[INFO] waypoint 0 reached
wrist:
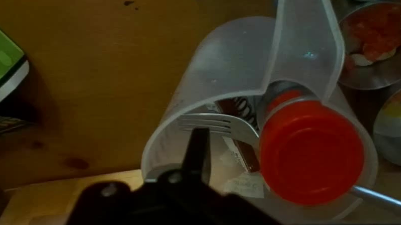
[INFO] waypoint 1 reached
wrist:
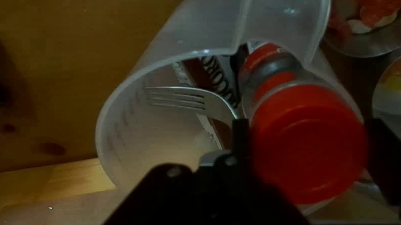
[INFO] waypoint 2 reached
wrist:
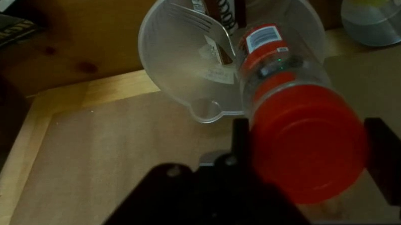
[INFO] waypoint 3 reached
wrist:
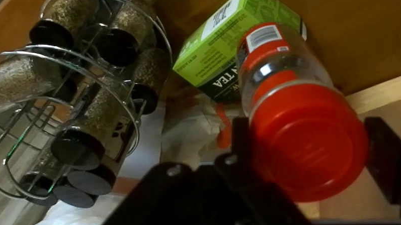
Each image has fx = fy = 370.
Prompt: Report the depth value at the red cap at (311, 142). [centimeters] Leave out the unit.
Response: 14.5

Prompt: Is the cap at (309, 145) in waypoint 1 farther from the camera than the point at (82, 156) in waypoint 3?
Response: nope

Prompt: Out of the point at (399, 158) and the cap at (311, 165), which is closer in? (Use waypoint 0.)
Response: cap at (311, 165)

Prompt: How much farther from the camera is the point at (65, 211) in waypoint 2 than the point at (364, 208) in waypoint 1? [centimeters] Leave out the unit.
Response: 9.6

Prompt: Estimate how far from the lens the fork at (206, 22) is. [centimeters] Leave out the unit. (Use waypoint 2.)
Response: 32.0

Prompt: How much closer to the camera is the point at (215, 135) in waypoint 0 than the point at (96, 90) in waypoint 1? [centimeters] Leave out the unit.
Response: 5.9

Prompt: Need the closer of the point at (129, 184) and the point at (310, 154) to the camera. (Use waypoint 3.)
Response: point at (310, 154)

